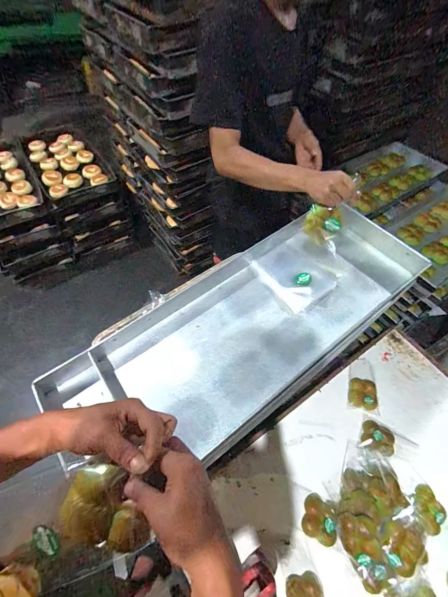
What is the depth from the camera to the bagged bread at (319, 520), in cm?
89.3
